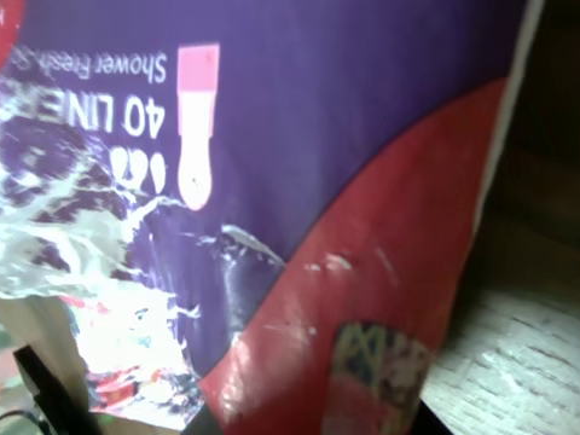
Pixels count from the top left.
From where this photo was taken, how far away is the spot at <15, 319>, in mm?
581 mm
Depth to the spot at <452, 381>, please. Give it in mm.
104 mm
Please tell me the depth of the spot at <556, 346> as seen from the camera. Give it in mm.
83 mm
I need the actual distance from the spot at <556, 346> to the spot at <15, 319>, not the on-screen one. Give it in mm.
691 mm
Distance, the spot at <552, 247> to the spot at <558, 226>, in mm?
5 mm
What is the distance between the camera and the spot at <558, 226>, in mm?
75 mm
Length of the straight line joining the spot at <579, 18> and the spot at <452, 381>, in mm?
87 mm
